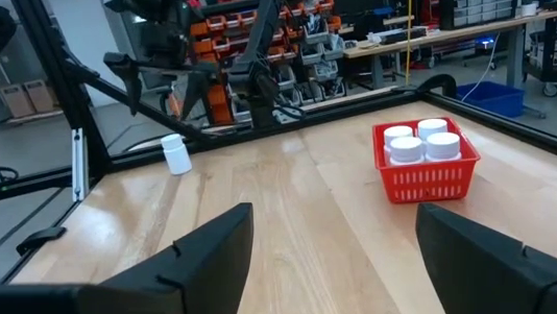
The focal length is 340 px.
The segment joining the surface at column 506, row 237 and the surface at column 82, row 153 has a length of 29.5 inches.
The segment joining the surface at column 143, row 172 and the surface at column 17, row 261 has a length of 10.5 inches.
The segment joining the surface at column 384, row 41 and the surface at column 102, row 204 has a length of 87.7 inches.
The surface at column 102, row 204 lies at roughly 23.7 inches from the camera.
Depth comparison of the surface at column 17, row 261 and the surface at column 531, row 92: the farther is the surface at column 531, row 92.
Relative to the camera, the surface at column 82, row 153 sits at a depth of 26.9 inches.
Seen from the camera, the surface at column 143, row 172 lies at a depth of 28.0 inches.
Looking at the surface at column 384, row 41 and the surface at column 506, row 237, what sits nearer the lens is the surface at column 506, row 237.
